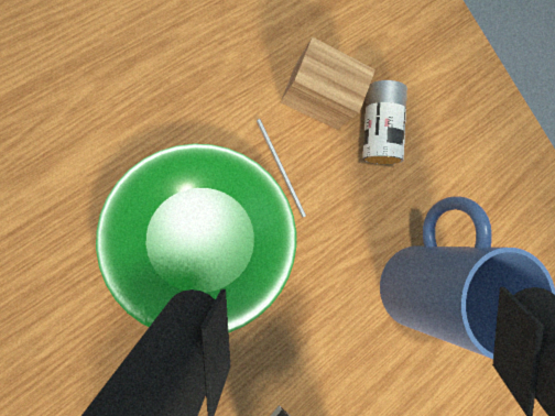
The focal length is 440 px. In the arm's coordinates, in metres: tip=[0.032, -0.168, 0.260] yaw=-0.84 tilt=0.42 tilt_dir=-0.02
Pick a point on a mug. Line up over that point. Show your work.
Mug: pixel (445, 276)
Where the gripper would land: (241, 269)
Gap right in the image ≈ 0.119 m
Gap up in the image ≈ -0.002 m
Image right, in the arm's axes = (cos(yaw), sin(yaw)) = (cos(-0.84), sin(-0.84)) = (0.667, -0.745)
Image up, in the arm's axes = (-sin(yaw), cos(yaw)) = (0.745, 0.667)
Move = gap right × image right + gap up × image up = 0.119 × (0.667, -0.745) + (-0.002) × (0.745, 0.667) = (0.078, -0.090) m
Goal = tip + move = (0.032, -0.168) + (0.078, -0.090) = (0.110, -0.258) m
Distance to move = √(0.078² + (-0.090)²) = 0.119 m
Lined up before moving (within 0.02 m)? 0.119 ≥ 0.02, so no
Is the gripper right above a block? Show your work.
Block: pixel (327, 85)
Where the gripper would land: (241, 269)
Gap right in the image ≈ 0.054 m
Gap up in the image ≈ 0.133 m
Image right, in the arm's axes = (cos(yaw), sin(yaw)) = (cos(-0.84), sin(-0.84)) = (0.667, -0.745)
Image up, in the arm's axes = (-sin(yaw), cos(yaw)) = (0.745, 0.667)
Move = gap right × image right + gap up × image up = 0.054 × (0.667, -0.745) + 0.133 × (0.745, 0.667) = (0.135, 0.048) m
Goal = tip + move = (0.032, -0.168) + (0.135, 0.048) = (0.167, -0.120) m
Distance to move = √(0.135² + 0.048²) = 0.143 m
Lined up (within 0.02 m)? 0.143 ≥ 0.02, so no
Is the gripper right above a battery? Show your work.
Battery: pixel (384, 122)
Where the gripper would land: (241, 269)
Gap right in the image ≈ 0.108 m
Gap up in the image ≈ 0.114 m
Image right, in the arm's axes = (cos(yaw), sin(yaw)) = (cos(-0.84), sin(-0.84)) = (0.667, -0.745)
Image up, in the arm's axes = (-sin(yaw), cos(yaw)) = (0.745, 0.667)
Move = gap right × image right + gap up × image up = 0.108 × (0.667, -0.745) + 0.114 × (0.745, 0.667) = (0.157, -0.004) m
Goal = tip + move = (0.032, -0.168) + (0.157, -0.004) = (0.189, -0.172) m
Distance to move = √(0.157² + (-0.004)²) = 0.157 m
Lined up (within 0.02 m)? 0.157 ≥ 0.02, so no
